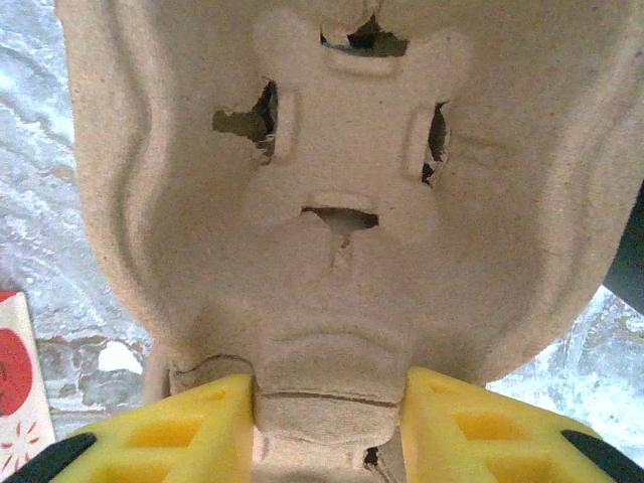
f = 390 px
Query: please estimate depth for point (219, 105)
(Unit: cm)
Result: 8.9 centimeters
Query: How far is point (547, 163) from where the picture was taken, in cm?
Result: 7.6 centimeters
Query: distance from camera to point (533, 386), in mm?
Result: 197 millimeters
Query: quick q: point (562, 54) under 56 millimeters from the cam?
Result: Nope
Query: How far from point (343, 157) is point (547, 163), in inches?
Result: 2.0 inches
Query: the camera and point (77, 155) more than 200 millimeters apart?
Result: Nope
